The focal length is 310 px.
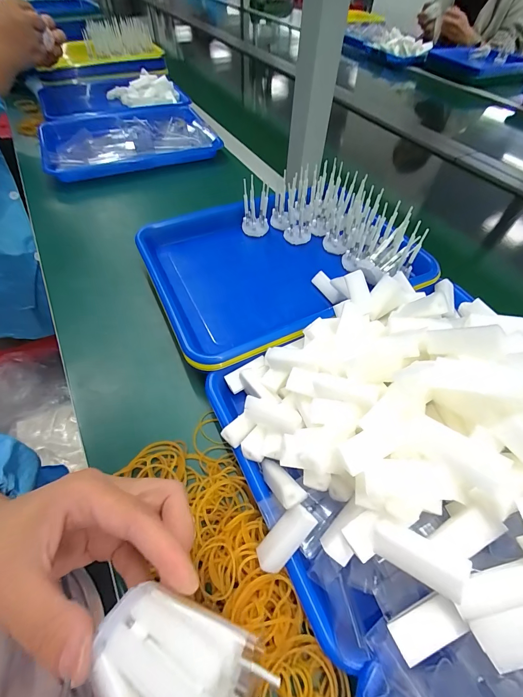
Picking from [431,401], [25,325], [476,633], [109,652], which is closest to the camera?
[109,652]

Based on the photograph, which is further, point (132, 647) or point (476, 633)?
point (476, 633)

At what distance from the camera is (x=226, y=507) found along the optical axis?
0.252 meters

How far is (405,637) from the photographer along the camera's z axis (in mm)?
168

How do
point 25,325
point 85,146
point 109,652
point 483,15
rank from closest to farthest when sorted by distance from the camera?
1. point 109,652
2. point 85,146
3. point 25,325
4. point 483,15

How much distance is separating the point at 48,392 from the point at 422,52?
1827 mm

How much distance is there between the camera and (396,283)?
1.009 ft

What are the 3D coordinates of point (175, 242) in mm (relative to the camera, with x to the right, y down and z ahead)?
(-122, -150, 436)

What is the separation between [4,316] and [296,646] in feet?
3.427

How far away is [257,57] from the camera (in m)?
1.709

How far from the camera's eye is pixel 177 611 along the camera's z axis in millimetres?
134

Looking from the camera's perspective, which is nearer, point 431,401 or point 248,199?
point 431,401

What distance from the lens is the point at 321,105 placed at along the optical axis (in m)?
0.434

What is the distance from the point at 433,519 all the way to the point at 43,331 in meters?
1.105

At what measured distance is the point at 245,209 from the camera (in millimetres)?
438

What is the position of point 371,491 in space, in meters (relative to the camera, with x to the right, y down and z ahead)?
(0.066, 0.085, 0.184)

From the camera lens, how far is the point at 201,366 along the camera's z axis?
0.294 m

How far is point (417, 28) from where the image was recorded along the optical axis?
1380 millimetres

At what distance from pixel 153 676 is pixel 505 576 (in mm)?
167

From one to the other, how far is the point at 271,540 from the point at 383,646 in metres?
0.091

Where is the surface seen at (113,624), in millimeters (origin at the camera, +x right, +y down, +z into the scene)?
(-63, 117, 131)

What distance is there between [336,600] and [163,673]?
14.4cm

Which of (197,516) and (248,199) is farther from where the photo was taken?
(248,199)
